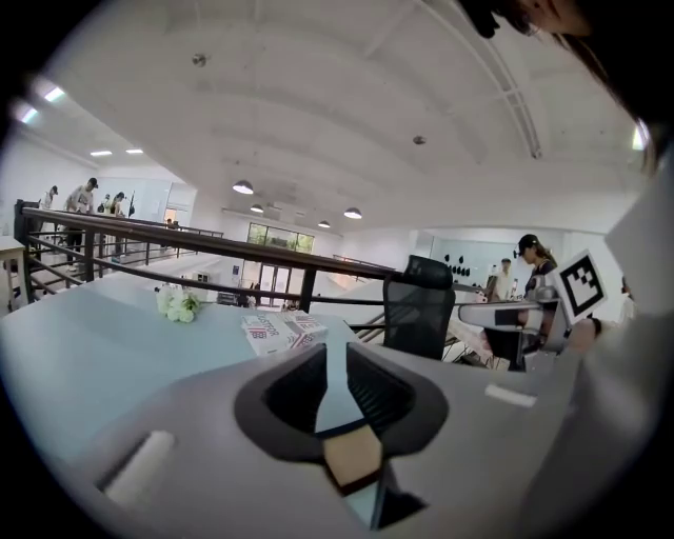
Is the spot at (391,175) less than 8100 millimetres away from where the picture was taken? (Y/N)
Y.
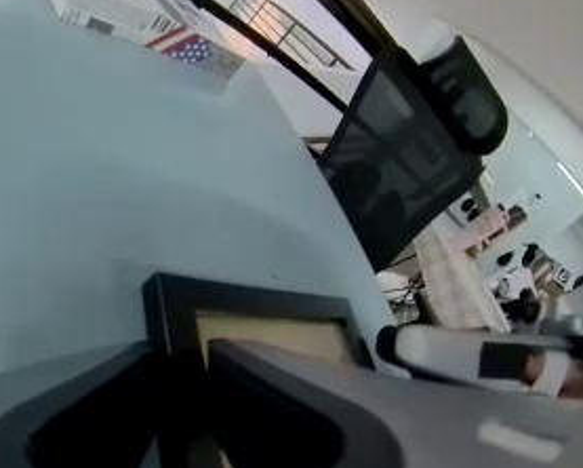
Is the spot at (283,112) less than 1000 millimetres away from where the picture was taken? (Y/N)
Y.
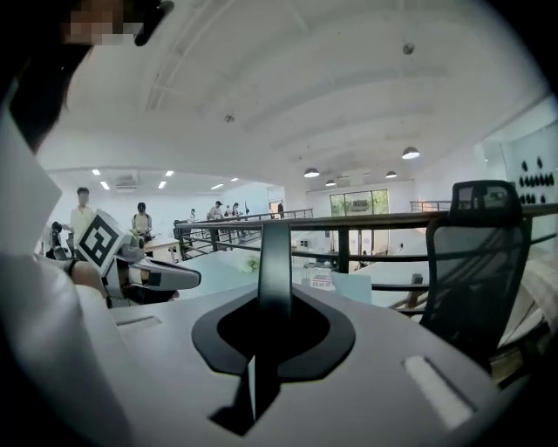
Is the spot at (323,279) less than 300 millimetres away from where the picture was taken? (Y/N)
N.
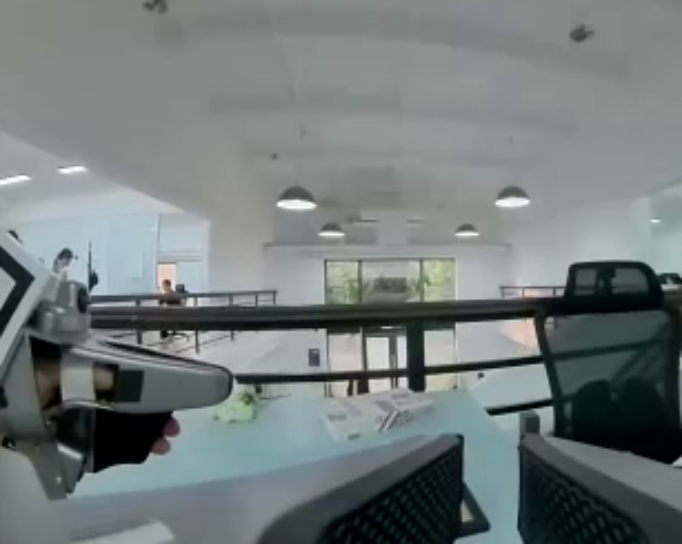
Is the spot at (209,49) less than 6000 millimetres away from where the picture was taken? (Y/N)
Y.
